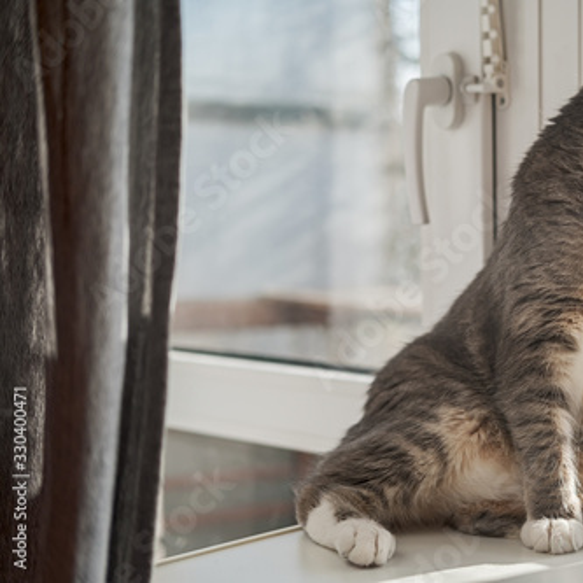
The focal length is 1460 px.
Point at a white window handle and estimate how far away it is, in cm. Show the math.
Pixel: (414, 121)
Edges: (414, 223), (445, 53)
Size in the image = √((445 - 414)² + (223 - 53)²) = 173 px
Physical size ≈ 13.5 cm
Depth = focal length · physical size / size in the image = 1460 · 13.5 / 173 = 113.9 cm
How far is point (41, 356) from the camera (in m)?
0.946
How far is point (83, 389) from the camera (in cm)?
92.2
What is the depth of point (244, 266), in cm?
140.4
